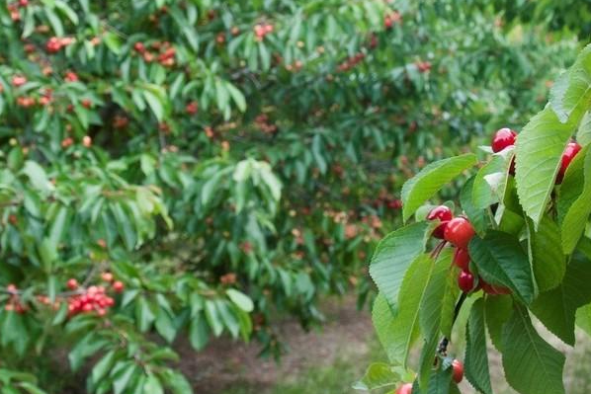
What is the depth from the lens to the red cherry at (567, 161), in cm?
79.3
